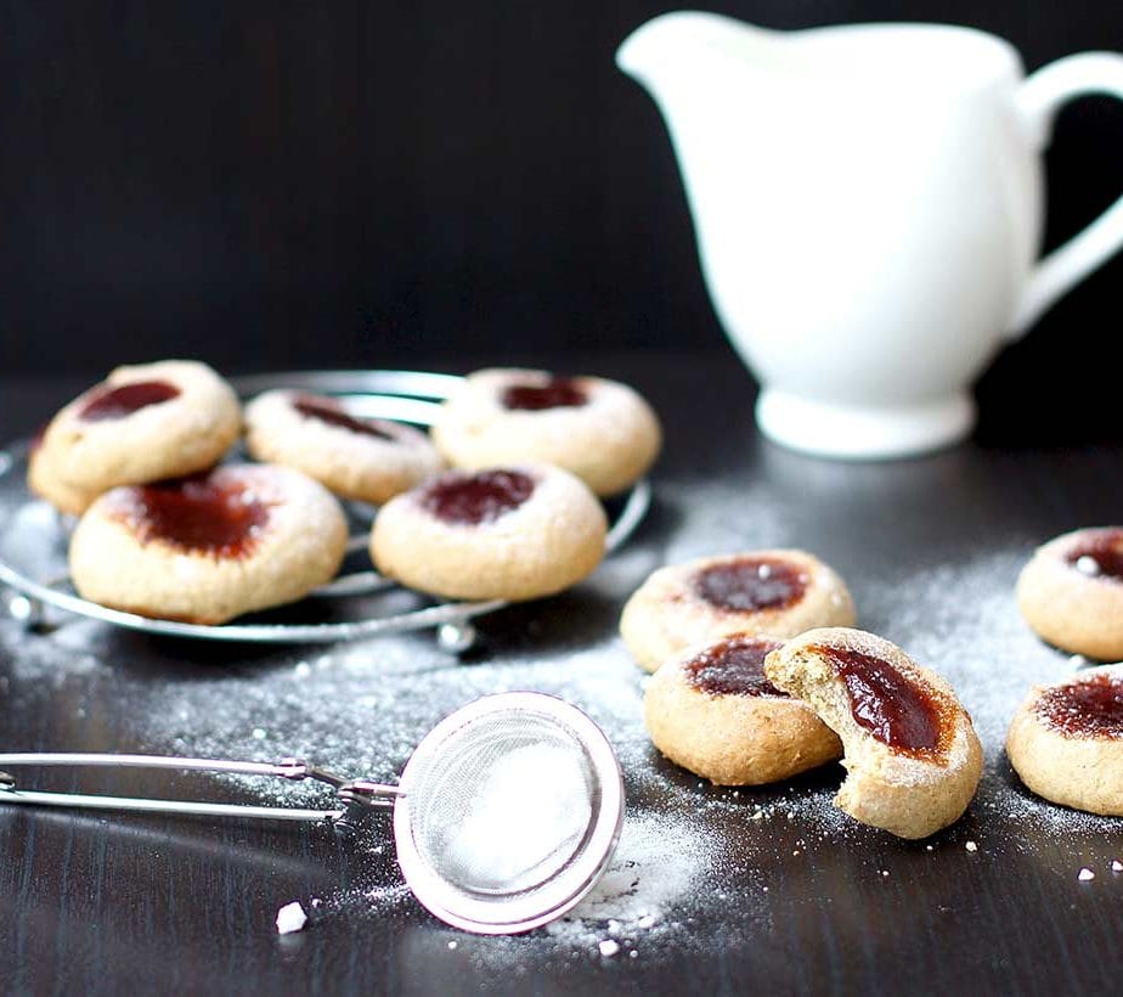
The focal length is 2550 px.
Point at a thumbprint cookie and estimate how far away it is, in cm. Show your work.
Position in the image: (208, 542)
Edge pixels: (72, 559), (344, 528)
Apparent size = sqrt((344 - 72)^2 + (559 - 528)^2) = 274 px
True size ≈ 6.5 cm
Distance = focal length * true size / apparent size = 2550 * 6.5 / 274 = 60.5 cm
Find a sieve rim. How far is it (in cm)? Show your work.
Position in the image: (557, 884)
Edge pixels: (455, 925), (583, 714)
Apparent size = sqrt((583 - 455)^2 + (925 - 714)^2) = 247 px
True size ≈ 4.9 cm
Distance = focal length * true size / apparent size = 2550 * 4.9 / 247 = 50.6 cm
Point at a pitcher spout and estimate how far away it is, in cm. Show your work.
Position in the image: (682, 45)
Edge pixels: (616, 61), (776, 33)
Apparent size = sqrt((776 - 616)^2 + (61 - 33)^2) = 162 px
True size ≈ 4.3 cm
Distance = focal length * true size / apparent size = 2550 * 4.3 / 162 = 67.7 cm
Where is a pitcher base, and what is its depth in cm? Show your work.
Position in the image: (863, 427)
Edge pixels: (758, 424), (972, 427)
Apparent size = sqrt((972 - 758)^2 + (427 - 424)^2) = 214 px
True size ≈ 6.1 cm
Distance = focal length * true size / apparent size = 2550 * 6.1 / 214 = 72.7 cm
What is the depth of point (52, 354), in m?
0.834
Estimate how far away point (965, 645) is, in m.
0.603
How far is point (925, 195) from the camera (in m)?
0.676
